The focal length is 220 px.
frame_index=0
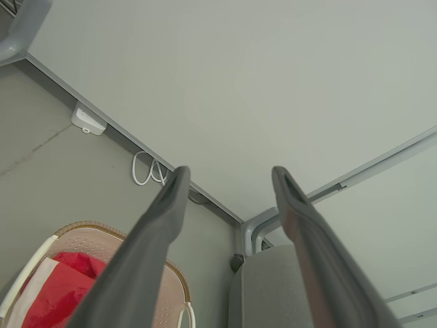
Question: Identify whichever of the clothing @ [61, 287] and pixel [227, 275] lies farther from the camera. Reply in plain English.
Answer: Farther: pixel [227, 275]

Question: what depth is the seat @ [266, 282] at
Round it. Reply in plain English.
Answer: About 63 centimeters from the camera.

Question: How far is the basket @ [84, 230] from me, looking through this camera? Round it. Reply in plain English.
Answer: Looks like 41 centimeters.

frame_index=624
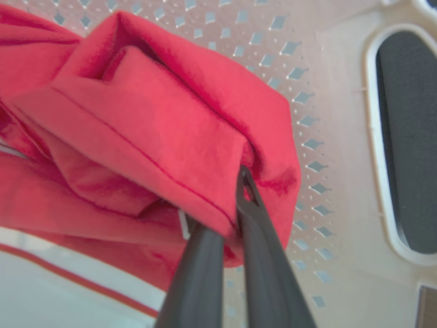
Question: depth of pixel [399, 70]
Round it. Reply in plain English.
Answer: The depth is 23 centimeters.

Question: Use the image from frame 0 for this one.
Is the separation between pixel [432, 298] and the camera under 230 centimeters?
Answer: Yes

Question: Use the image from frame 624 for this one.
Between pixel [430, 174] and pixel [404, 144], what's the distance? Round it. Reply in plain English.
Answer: Around 5 centimeters.

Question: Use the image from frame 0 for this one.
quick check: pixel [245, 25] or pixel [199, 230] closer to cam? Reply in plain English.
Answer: Pixel [245, 25] is in front.

